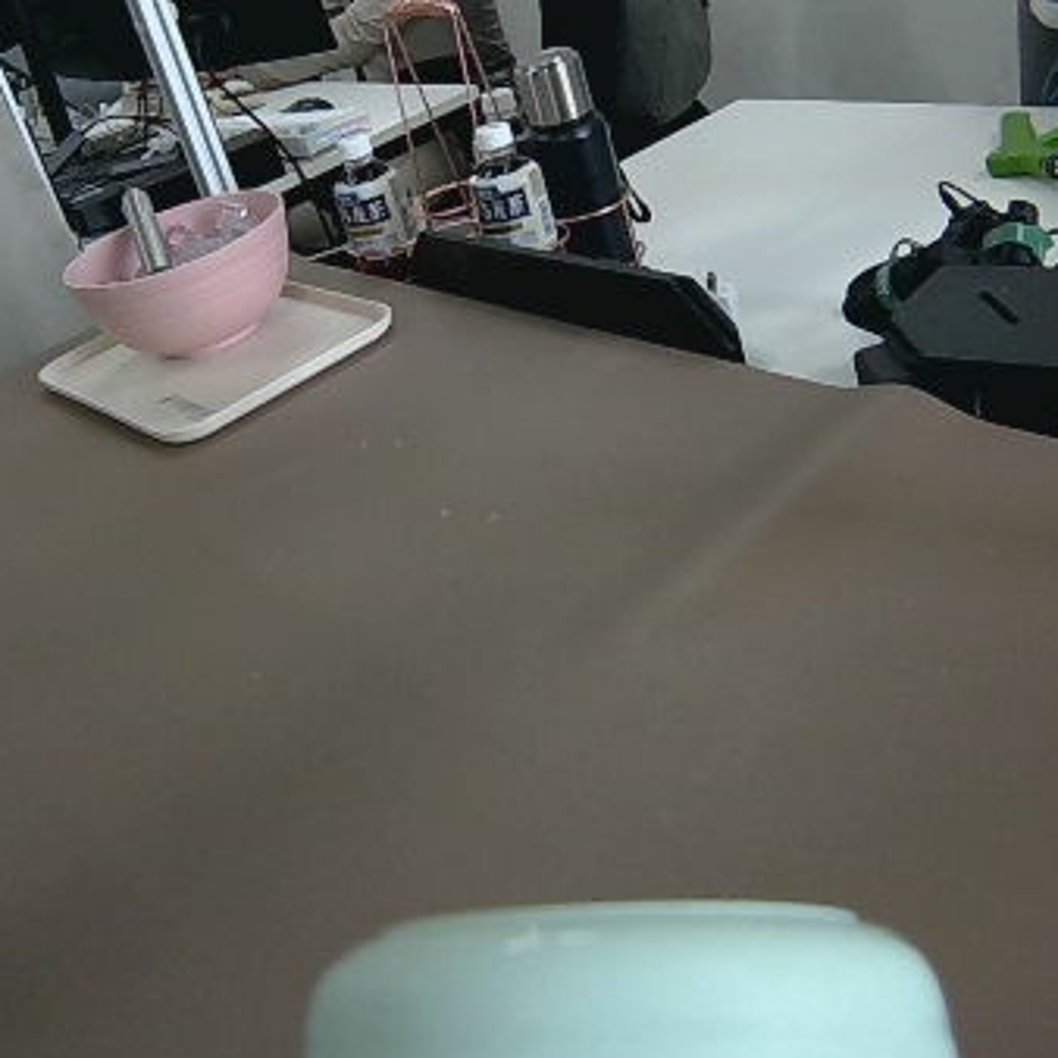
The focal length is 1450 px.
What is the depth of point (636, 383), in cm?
96.2
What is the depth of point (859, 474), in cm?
77.9
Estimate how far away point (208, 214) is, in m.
1.361
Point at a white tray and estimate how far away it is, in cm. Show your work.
Position in the image: (167, 395)
Edges: (86, 405), (390, 319)
Size in pixels = sqrt((390 - 86)^2 + (405 - 319)^2) = 316 px
True size: about 26.9 cm
Distance from the camera = focal length * true size / size in pixels = 1450 * 26.9 / 316 = 123.4 cm
